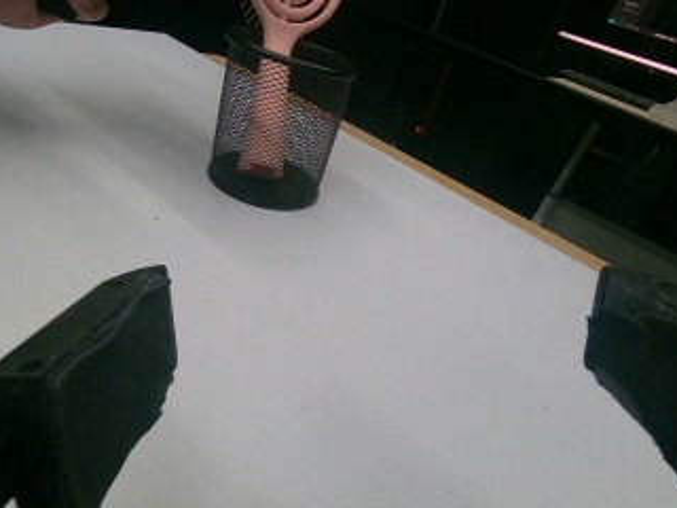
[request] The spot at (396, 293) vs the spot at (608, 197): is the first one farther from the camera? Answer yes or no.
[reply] no
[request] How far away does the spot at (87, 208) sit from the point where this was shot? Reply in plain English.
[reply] It's 0.25 m away.
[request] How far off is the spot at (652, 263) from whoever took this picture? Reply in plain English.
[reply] The depth is 1.54 m.
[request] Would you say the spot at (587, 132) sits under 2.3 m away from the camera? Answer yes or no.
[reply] yes
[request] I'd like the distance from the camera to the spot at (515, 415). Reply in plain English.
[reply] I'd say 0.22 m.
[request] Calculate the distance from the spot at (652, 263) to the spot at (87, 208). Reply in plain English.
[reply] Roughly 1.76 m.
